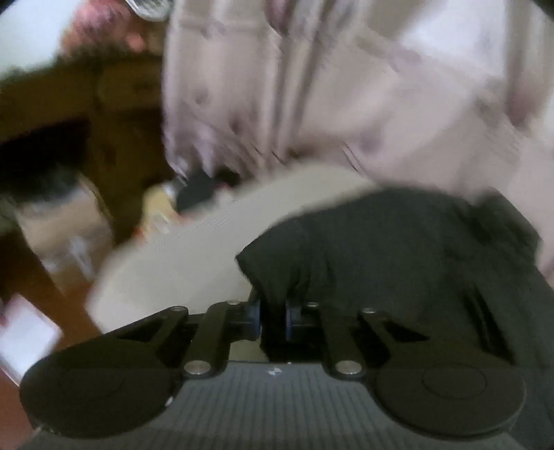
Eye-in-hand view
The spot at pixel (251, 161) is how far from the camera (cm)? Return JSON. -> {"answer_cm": 76.7}
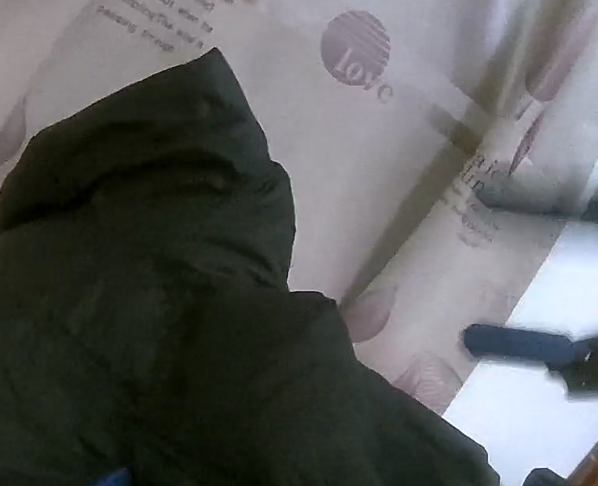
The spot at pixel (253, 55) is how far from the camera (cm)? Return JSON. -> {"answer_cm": 54.7}
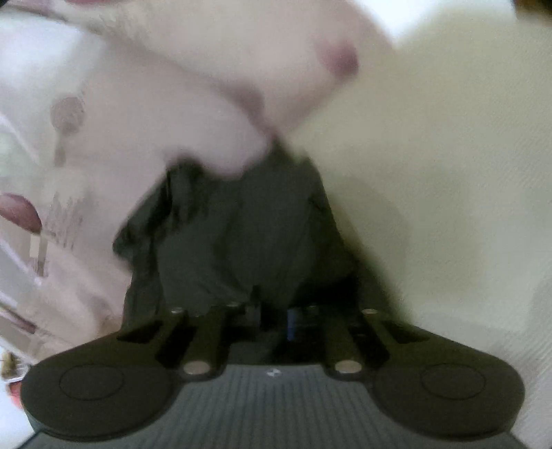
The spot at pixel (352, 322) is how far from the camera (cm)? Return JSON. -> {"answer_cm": 8.1}
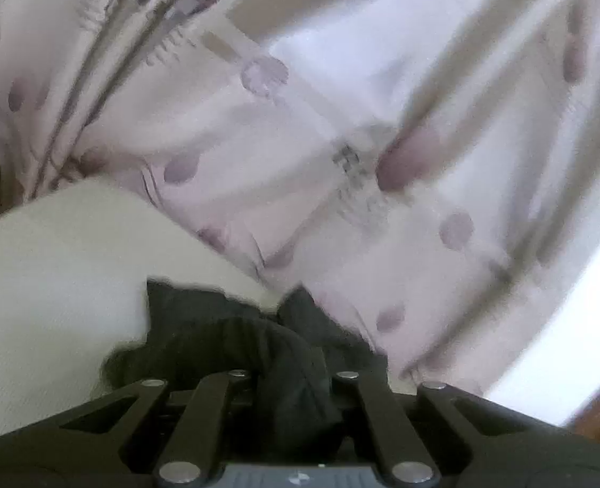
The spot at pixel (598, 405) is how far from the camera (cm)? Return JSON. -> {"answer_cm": 89.8}
